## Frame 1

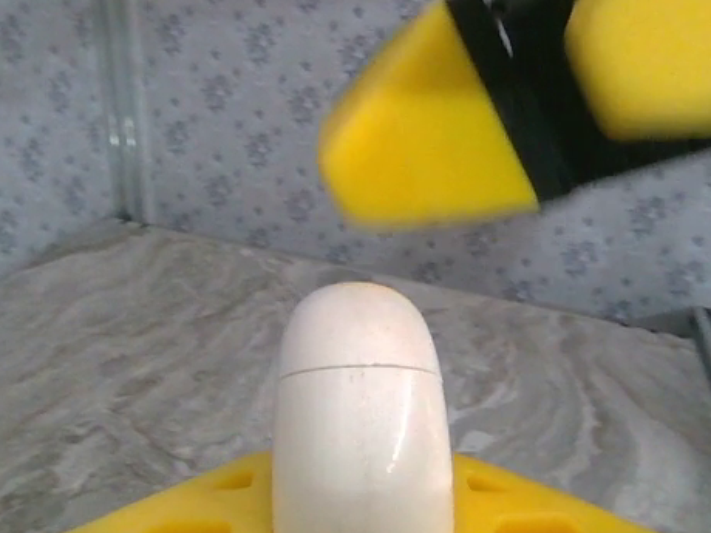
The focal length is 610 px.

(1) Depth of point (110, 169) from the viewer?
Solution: 776 mm.
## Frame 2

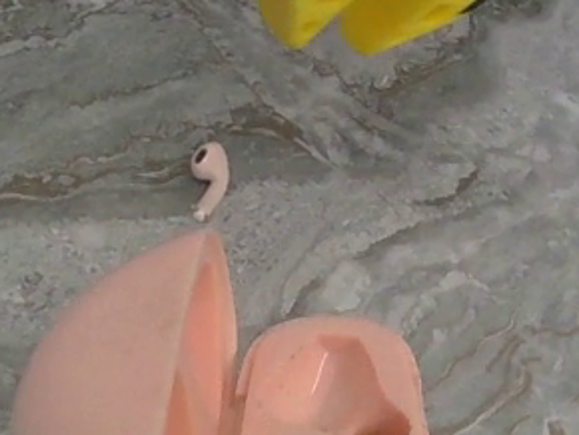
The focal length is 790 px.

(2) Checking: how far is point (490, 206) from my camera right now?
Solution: 325 mm.
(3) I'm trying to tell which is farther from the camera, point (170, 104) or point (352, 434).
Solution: Point (170, 104).
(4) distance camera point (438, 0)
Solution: 228 mm.
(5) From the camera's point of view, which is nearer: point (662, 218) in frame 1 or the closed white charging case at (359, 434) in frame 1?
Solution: The closed white charging case at (359, 434) in frame 1.
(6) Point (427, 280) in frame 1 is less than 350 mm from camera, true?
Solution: No.
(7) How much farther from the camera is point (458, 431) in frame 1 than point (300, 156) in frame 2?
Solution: 165 mm.
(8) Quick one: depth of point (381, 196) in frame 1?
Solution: 133 mm.
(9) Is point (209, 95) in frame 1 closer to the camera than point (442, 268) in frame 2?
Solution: No.
